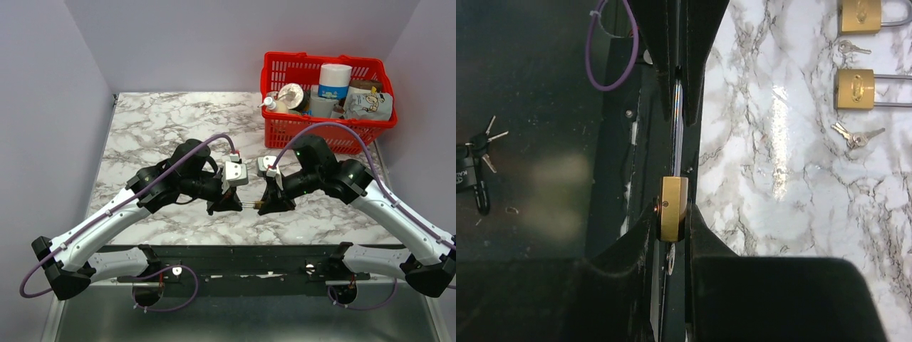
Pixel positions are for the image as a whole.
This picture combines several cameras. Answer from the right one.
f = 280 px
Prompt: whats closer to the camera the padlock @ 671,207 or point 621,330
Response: point 621,330

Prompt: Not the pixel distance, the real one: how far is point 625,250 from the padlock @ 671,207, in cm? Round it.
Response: 3cm

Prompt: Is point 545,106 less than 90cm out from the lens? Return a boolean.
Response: true

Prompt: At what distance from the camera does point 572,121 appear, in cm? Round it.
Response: 46cm

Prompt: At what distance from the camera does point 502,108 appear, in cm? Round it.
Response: 48cm

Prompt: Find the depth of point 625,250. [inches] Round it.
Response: 3in

